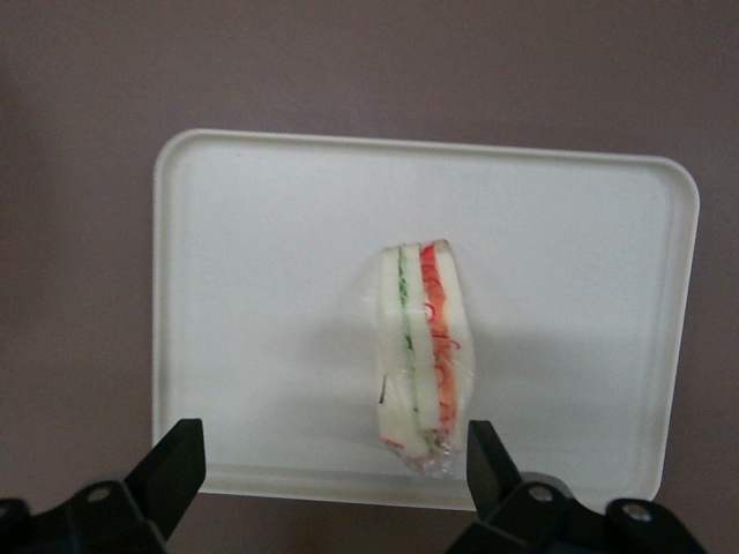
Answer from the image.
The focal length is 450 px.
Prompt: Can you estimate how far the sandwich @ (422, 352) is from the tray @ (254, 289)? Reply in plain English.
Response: Roughly 13.2cm in a straight line.

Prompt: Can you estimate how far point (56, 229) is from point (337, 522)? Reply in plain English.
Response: Roughly 30.6cm in a straight line.

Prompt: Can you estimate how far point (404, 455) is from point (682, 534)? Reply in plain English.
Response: Roughly 19.2cm in a straight line.

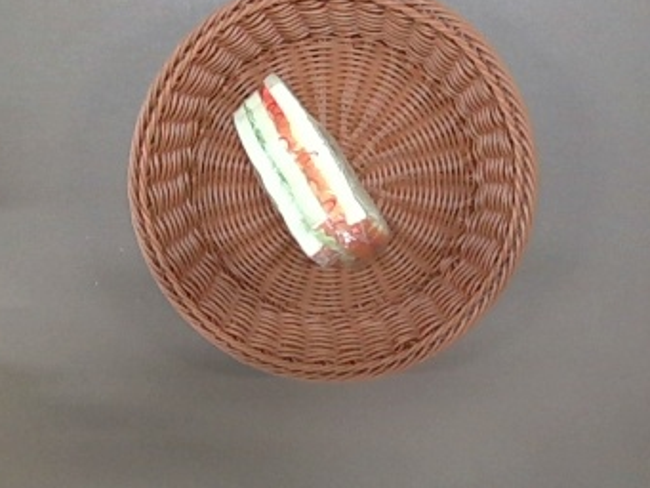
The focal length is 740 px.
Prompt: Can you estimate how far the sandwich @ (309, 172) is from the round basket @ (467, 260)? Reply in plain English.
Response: Roughly 15.6cm in a straight line.

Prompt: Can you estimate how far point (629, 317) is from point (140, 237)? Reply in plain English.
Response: Roughly 39.9cm in a straight line.

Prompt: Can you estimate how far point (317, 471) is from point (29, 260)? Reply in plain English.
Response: Roughly 30.1cm in a straight line.

